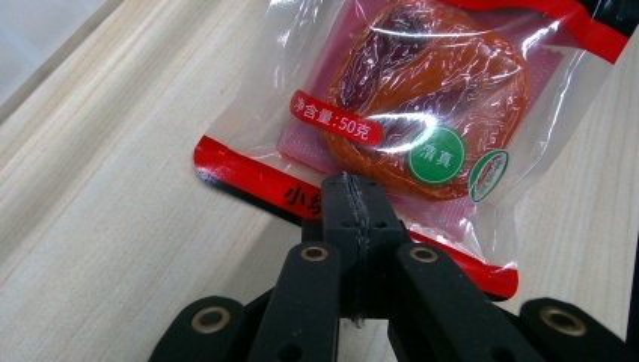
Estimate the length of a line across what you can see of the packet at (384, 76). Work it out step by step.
Real span ≈ 13.4 cm
Edges: (264, 22), (556, 154)
Span in pixels = sqrt((556 - 264)^2 + (154 - 22)^2) = 320 px
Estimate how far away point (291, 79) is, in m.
0.129
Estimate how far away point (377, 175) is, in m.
0.096
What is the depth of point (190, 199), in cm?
10.9
